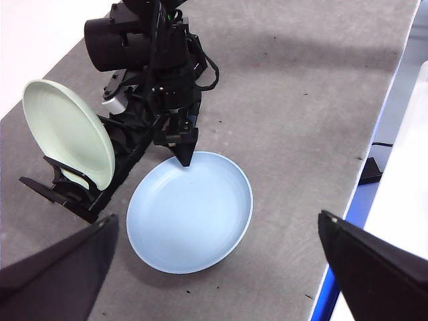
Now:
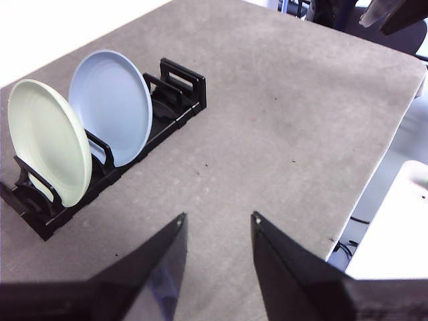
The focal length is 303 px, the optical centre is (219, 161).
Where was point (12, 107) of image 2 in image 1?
[28, 112]
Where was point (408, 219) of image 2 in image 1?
out of view
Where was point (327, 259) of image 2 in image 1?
[358, 178]
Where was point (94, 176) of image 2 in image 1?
[120, 157]
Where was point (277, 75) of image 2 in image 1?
[271, 14]
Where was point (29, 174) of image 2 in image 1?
[62, 170]
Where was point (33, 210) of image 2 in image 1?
[74, 201]
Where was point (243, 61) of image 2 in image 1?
[234, 10]
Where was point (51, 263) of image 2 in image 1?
hidden
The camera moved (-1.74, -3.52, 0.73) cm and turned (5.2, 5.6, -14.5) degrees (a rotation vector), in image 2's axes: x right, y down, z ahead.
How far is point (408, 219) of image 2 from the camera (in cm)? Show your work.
Match in image 1: out of view, so can't triangulate
Depth by eye: about 49.9 cm
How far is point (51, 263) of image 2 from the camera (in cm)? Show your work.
Match in image 1: hidden, so can't triangulate
Depth by eye: about 45.2 cm
